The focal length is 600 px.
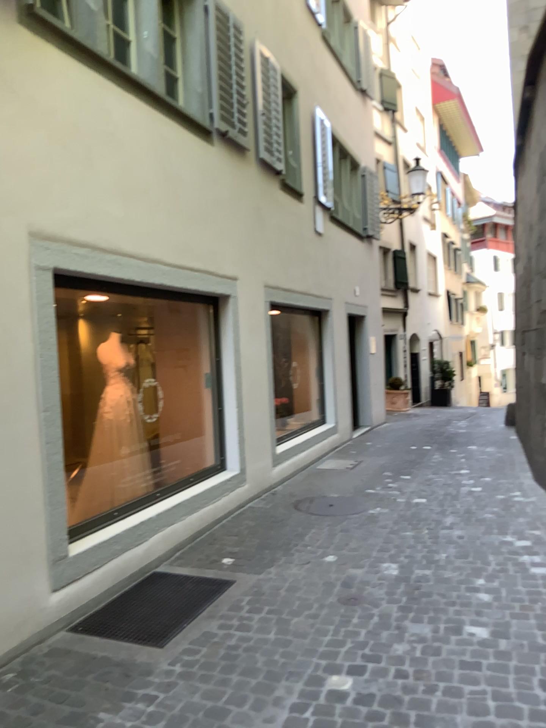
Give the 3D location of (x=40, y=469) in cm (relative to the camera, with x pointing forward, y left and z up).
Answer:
(331, 129, -59)

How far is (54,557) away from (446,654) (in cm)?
215

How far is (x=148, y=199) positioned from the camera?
4.42 m

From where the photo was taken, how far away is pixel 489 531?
15.0 ft

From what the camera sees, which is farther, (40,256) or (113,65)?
(113,65)

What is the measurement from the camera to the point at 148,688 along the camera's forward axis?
109 inches

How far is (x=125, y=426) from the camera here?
4453 mm

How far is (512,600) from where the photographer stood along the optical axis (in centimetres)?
339

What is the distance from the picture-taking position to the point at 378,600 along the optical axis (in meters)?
3.52

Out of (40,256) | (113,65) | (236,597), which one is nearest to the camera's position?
(40,256)

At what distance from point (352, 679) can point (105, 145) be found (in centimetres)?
346

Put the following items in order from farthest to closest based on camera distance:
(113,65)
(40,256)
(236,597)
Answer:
(113,65), (236,597), (40,256)

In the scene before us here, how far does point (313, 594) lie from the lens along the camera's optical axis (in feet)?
12.0

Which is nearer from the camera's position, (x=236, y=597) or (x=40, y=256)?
(x=40, y=256)

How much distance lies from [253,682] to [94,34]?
3.89m

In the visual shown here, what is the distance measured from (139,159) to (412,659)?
3.63 meters

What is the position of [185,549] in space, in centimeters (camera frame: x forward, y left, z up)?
(455, 68, -142)

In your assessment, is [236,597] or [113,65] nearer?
[236,597]

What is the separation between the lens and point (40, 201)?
3.40m

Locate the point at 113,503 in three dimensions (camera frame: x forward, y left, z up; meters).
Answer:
(4.26, 1.14, -1.00)

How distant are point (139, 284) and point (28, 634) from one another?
2335 millimetres

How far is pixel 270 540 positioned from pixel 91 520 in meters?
1.40

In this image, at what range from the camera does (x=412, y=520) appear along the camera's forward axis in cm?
498
